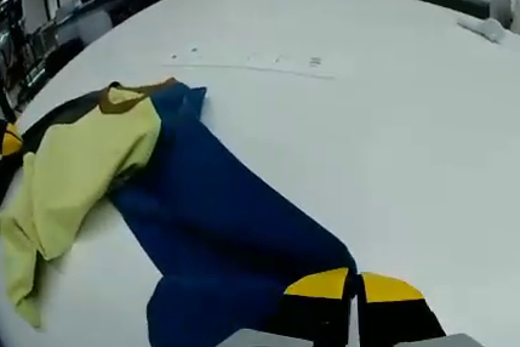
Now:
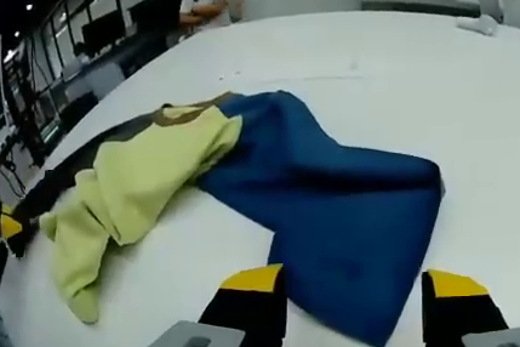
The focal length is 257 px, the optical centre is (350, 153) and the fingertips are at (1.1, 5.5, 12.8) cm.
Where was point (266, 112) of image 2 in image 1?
[183, 121]
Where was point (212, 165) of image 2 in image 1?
[126, 181]
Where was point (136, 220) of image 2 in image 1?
[57, 233]
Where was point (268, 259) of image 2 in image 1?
[147, 305]
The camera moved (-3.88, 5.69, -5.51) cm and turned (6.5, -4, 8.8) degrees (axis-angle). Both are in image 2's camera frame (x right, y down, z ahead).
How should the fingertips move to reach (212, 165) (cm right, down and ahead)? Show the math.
Same point in image 1: (126, 181)
Lens distortion: too large to triangulate
Depth ~ 21.3 cm
Right of the camera ~ -12.7 cm
Down from the camera ~ 1.1 cm
Offset = (right, down, depth) - fingertips = (-12.7, 1.1, 21.3) - (1.1, 5.5, 12.8) = (-13.8, -4.4, 8.5) cm
Between the fingers? no
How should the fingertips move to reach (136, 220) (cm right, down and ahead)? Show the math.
Same point in image 1: (57, 233)
Lens distortion: too large to triangulate
Depth ~ 15.8 cm
Right of the camera ~ -18.4 cm
Down from the camera ~ 5.7 cm
Offset = (right, down, depth) - fingertips = (-18.4, 5.7, 15.8) - (1.1, 5.5, 12.8) = (-19.5, 0.2, 3.0) cm
Between the fingers? no
